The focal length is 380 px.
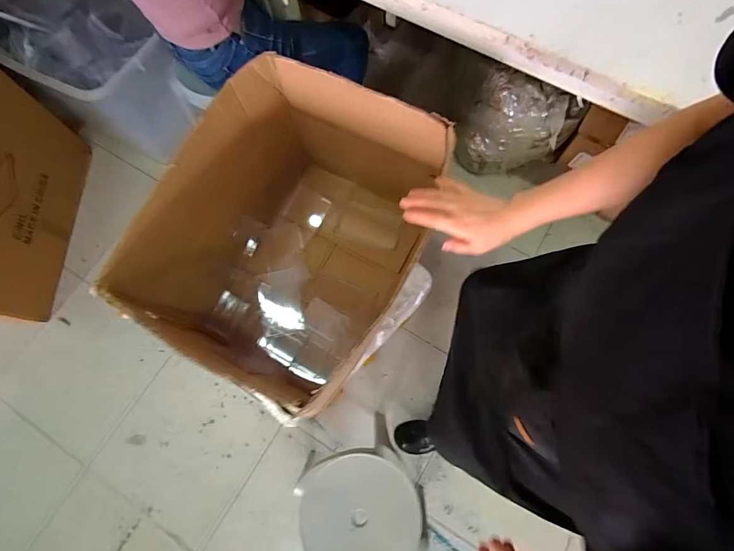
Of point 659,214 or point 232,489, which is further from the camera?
point 232,489

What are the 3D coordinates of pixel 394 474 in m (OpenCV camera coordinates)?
(0.057, 0.409, 0.790)

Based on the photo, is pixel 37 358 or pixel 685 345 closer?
pixel 685 345

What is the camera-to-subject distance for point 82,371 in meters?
1.403

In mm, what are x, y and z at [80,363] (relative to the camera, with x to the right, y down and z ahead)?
(-1064, 328, 1415)

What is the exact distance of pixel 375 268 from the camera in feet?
3.468

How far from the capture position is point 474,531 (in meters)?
1.186

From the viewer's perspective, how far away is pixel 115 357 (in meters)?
1.374

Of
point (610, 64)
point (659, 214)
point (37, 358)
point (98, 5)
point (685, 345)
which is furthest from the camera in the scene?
point (98, 5)

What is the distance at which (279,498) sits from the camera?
120.8 centimetres

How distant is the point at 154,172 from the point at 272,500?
4.699ft

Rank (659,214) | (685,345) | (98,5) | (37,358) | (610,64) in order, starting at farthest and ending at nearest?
(98,5) → (37,358) → (610,64) → (659,214) → (685,345)

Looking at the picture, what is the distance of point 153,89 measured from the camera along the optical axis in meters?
1.243

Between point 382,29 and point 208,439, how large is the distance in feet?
5.976

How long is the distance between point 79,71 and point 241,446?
4.989 ft

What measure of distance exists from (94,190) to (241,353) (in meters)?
1.116

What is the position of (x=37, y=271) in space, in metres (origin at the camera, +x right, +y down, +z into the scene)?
(-1.180, -0.014, 1.367)

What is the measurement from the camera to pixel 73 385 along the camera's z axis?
1369 millimetres

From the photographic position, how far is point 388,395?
1312 millimetres

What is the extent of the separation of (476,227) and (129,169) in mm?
1663

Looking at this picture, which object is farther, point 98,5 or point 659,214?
point 98,5

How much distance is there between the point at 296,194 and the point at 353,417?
76.8cm

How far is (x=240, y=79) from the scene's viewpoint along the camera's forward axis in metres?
0.773
